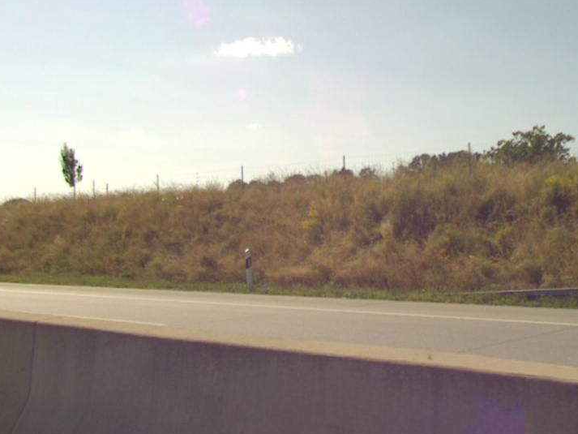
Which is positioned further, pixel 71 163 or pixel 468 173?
pixel 71 163

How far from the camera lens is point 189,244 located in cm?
3047

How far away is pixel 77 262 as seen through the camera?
33.4m

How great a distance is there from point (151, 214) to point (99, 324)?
21978mm

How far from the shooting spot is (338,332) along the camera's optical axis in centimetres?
1141

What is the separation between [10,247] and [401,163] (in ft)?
67.3

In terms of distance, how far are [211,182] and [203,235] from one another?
12.6ft

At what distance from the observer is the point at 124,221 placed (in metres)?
34.9

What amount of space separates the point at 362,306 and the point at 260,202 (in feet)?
48.8

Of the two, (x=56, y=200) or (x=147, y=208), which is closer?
(x=147, y=208)

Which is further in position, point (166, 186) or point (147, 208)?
point (166, 186)

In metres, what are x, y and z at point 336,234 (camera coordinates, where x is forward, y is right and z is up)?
(25.64, 1.53, -0.53)

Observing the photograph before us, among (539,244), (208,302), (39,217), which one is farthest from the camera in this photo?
(39,217)

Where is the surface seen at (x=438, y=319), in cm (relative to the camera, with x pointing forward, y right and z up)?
(1321, 248, -163)

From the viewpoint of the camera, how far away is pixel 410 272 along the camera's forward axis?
22.0 meters

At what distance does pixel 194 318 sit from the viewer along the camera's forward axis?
14.0m

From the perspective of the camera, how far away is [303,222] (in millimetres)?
27000

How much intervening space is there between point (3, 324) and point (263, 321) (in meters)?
4.21

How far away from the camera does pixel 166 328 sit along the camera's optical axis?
11972mm

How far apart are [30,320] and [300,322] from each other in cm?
455

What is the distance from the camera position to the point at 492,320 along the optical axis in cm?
1262

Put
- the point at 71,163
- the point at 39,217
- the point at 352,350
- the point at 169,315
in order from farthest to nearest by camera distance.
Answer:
the point at 71,163 → the point at 39,217 → the point at 169,315 → the point at 352,350

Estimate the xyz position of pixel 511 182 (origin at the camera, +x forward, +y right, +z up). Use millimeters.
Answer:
(23828, 6637, 1013)
